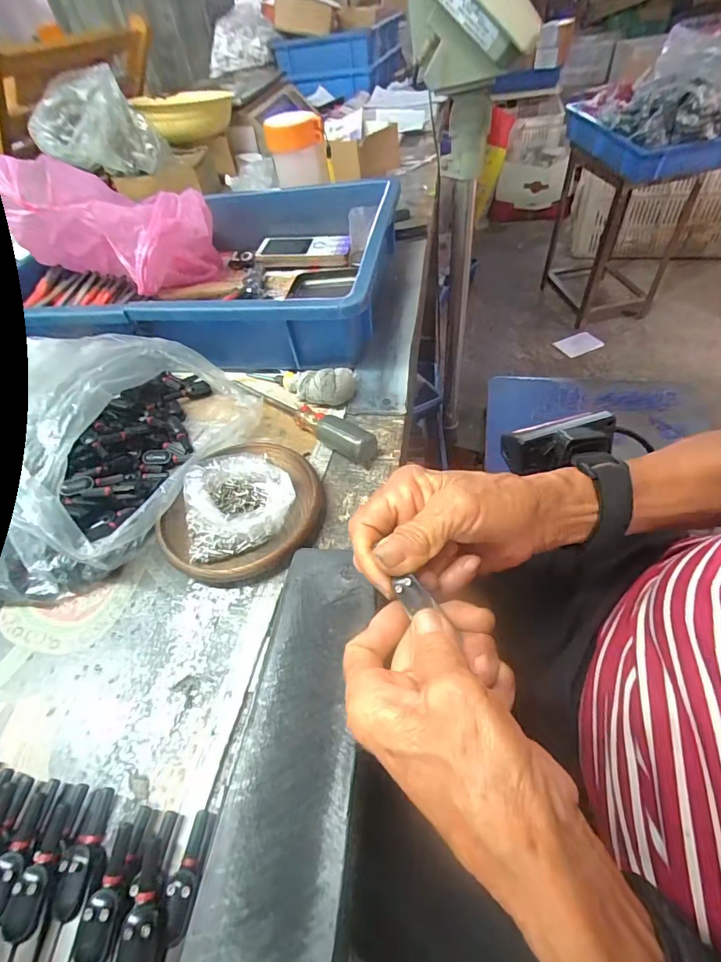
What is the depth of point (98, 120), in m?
0.609
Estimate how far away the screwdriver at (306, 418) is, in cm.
36.9
